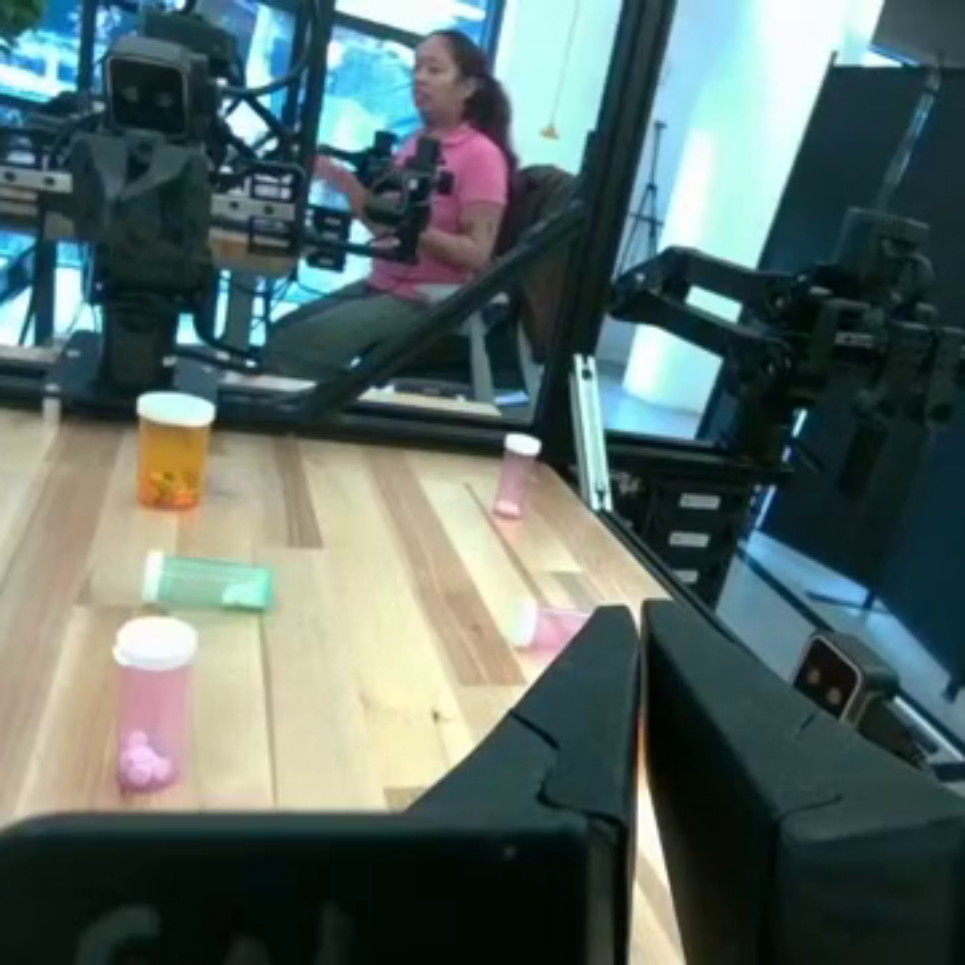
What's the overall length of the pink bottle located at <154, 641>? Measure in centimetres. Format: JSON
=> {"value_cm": 6.7}
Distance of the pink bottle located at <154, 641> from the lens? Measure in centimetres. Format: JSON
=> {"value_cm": 31.4}
